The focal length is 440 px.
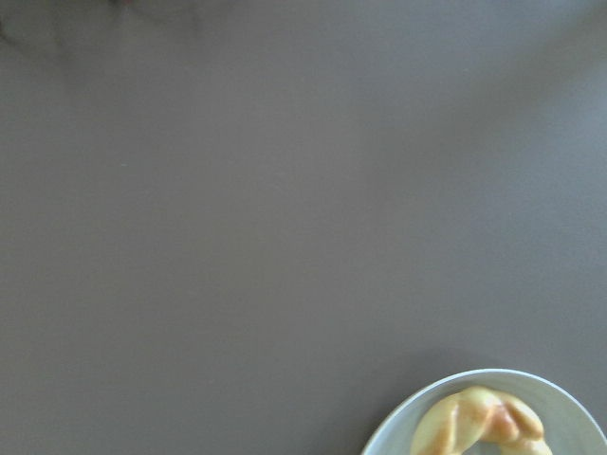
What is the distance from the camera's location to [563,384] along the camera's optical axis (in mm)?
360

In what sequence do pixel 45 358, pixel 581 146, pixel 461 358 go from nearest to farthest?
pixel 45 358 → pixel 461 358 → pixel 581 146

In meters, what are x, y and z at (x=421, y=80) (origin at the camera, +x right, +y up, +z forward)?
(0.098, 0.126, 0.370)

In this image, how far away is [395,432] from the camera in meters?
0.335

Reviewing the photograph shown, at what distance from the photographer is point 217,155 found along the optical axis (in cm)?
34.9

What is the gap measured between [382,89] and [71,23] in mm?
254

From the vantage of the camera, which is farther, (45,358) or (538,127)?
(538,127)

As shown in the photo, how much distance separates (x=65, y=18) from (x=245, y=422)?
13.59 inches

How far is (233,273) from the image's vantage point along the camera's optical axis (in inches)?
13.49

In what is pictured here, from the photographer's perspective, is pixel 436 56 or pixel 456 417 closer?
pixel 456 417

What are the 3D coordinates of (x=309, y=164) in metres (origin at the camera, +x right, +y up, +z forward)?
(0.005, 0.053, 0.355)

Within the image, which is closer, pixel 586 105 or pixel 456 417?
pixel 456 417

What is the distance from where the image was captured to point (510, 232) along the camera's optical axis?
36.6 centimetres

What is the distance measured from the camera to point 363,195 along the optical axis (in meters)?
0.357

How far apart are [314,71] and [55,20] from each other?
0.684 feet

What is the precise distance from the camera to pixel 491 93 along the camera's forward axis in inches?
14.73

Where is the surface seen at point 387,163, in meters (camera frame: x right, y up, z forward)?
(0.068, 0.055, 0.361)

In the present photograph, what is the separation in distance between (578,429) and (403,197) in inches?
8.66

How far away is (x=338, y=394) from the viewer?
0.343 metres

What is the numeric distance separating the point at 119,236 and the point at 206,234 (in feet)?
0.213

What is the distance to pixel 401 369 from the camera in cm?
34.9

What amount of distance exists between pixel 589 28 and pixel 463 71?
12.6 centimetres

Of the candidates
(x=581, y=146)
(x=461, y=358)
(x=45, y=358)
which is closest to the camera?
(x=45, y=358)
